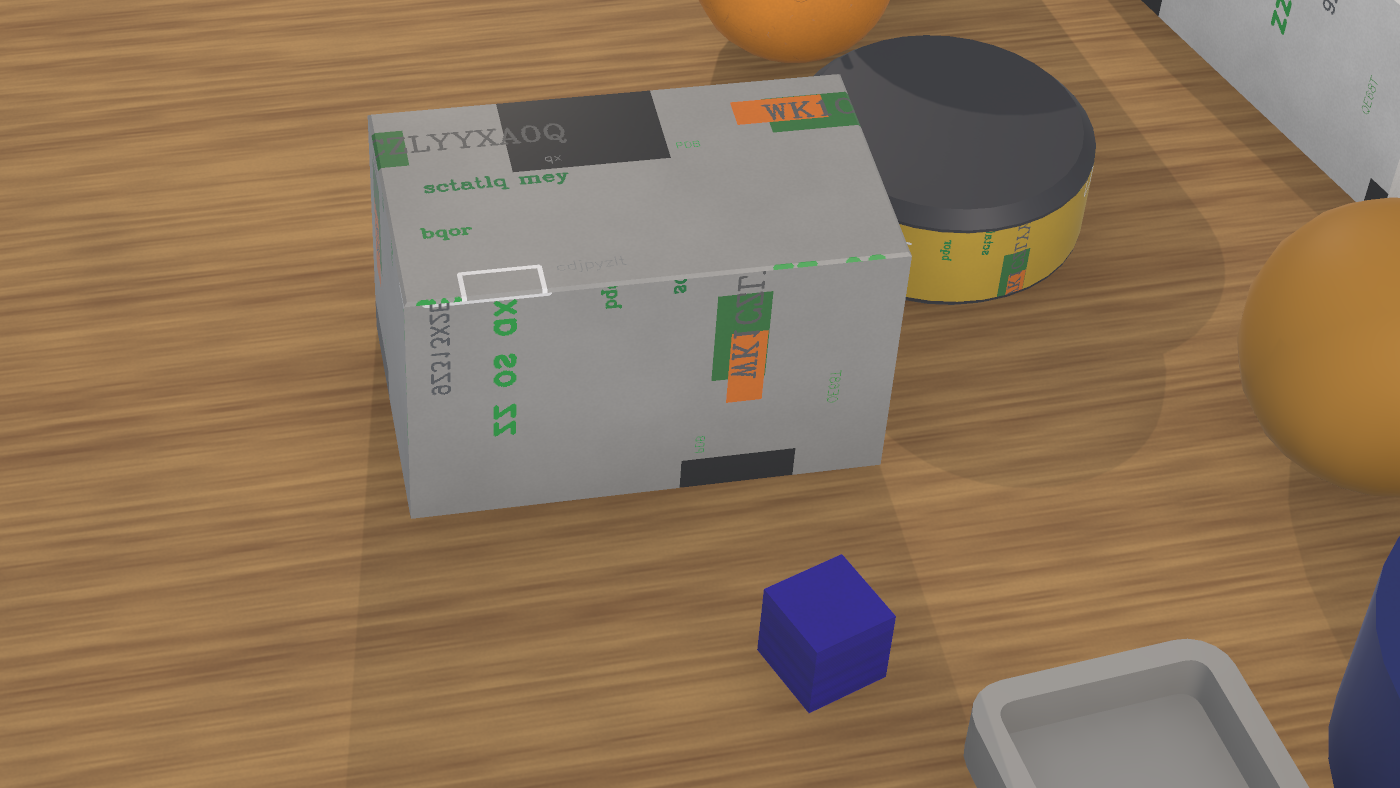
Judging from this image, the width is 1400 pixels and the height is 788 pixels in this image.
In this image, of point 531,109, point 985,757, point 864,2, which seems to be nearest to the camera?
point 985,757

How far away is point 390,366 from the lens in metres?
0.674

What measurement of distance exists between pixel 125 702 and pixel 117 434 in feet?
0.290

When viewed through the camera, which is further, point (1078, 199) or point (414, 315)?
point (1078, 199)

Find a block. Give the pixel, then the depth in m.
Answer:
(825, 633), 0.614 m

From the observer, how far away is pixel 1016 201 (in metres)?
0.709

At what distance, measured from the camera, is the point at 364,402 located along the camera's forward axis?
69.1cm

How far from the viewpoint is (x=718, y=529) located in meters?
0.666

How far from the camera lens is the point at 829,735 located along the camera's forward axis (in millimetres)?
621

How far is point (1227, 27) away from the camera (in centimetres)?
80.0

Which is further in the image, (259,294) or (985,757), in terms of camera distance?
(259,294)

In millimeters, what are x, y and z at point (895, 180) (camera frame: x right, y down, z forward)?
(53, -58, 713)

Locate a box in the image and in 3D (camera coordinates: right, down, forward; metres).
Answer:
[633,292], at (-0.016, -0.024, 0.622)

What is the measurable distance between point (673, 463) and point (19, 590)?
164 mm

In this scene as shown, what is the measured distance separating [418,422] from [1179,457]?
7.98 inches

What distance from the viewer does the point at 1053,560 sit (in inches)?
26.16

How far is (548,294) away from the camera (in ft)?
2.023

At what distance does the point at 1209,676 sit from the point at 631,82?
0.274 meters

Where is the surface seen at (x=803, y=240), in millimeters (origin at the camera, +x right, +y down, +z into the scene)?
(25, -37, 633)
